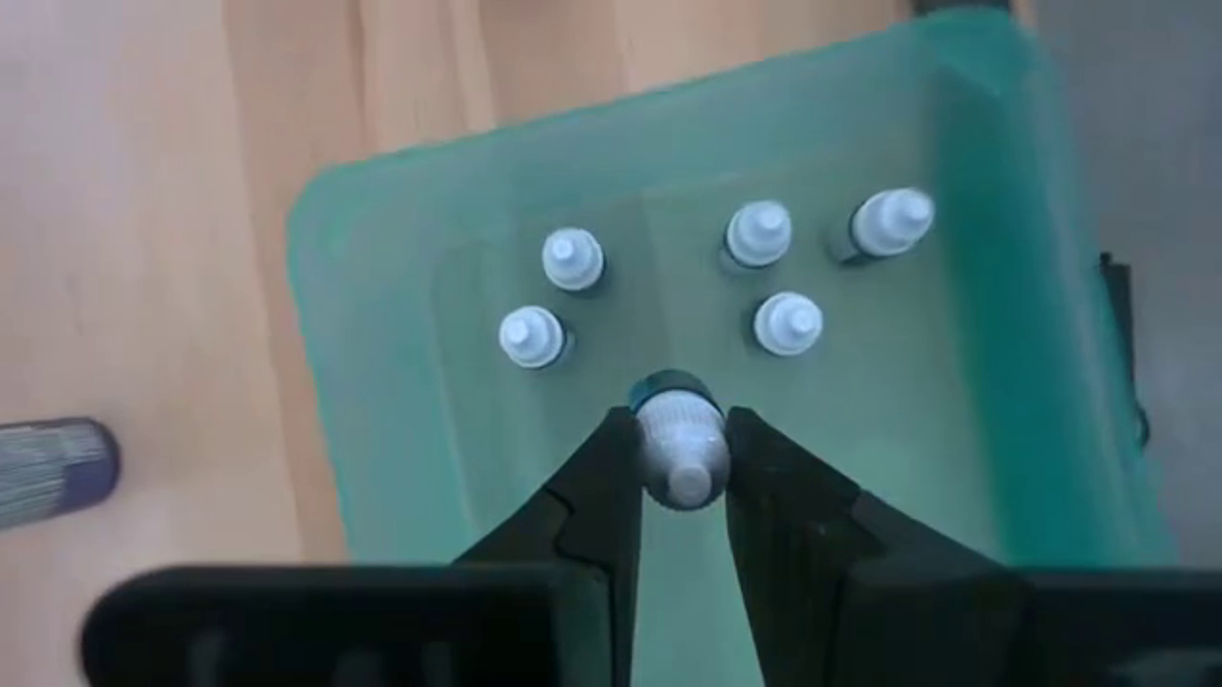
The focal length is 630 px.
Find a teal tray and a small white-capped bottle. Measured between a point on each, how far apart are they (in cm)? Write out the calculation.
Teal tray: at (957, 397), depth ≈ 20.0 cm
Small white-capped bottle: at (892, 218), depth ≈ 16.5 cm
Gap in the image plane ≈ 6.3 cm
Depth gap = 20.0 - 16.5 = 3.5 cm
Total distance = √(gap in the image plane² + depth gap²) = √(6.3² + 3.5²) = 7.2 cm
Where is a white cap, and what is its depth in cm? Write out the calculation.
Position in the image: (575, 260)
Edge pixels: (543, 258), (604, 258)
Apparent span = 604 - 543 = 61 px
Actual span ≈ 1.8 cm
Distance from the camera = focal length × actual span / apparent span = 630 × 1.8 / 61 = 18.6 cm
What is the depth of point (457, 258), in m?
0.217
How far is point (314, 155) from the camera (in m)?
0.222
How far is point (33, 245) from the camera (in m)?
0.230
